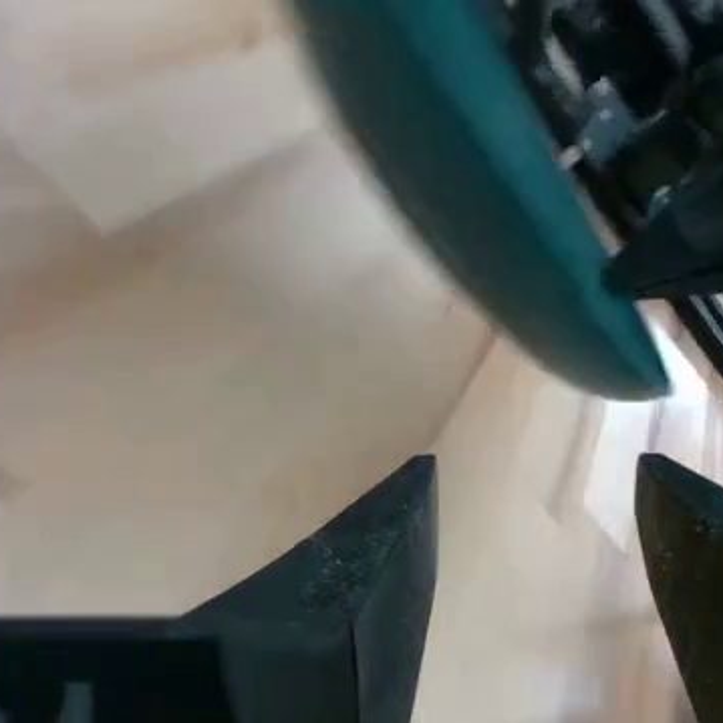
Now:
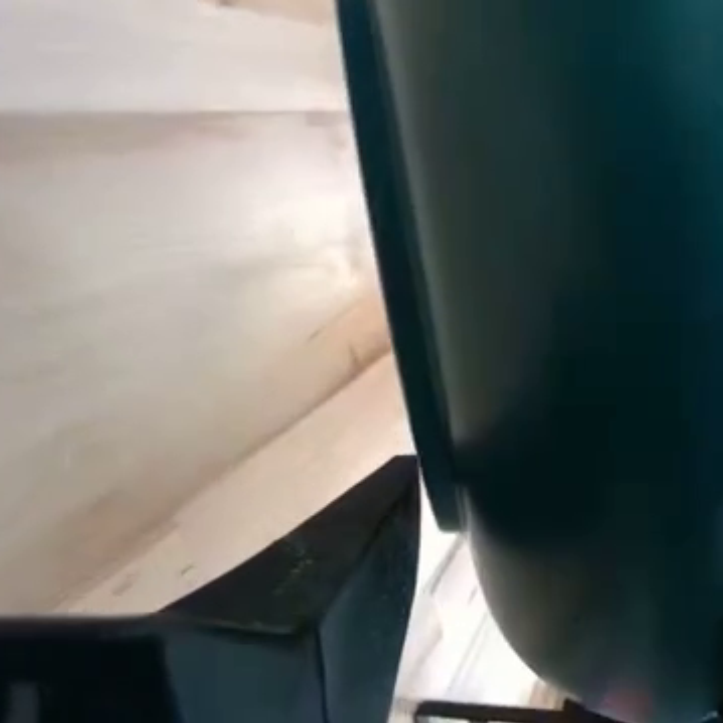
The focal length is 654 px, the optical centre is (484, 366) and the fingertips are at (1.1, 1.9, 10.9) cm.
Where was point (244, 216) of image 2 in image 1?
[323, 242]
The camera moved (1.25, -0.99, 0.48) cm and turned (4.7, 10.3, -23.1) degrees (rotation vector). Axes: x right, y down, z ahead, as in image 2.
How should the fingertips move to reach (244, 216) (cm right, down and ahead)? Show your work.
Match in image 1: (323, 242)
Lens distortion: small
With the camera's turn undone = (323, 242) rotated by (-4.7, -10.3, 23.1) degrees = (253, 211)
Parallax in x = 253 - 244 = 9 px, too small to triangulate
Depth by eye ≈ 28.1 cm
Right of the camera = (x - centre x) · depth / focal length = (244 - 484) · 28.1 / 654 = -10.3 cm
Down from the camera = (y - centre y) · depth / focal length = (216 - 366) · 28.1 / 654 = -6.4 cm
Offset = (right, down, depth) - fingertips = (-10.3, -6.4, 28.1) - (1.1, 1.9, 10.9) = (-11.4, -8.3, 17.2) cm
Between the fingers? no
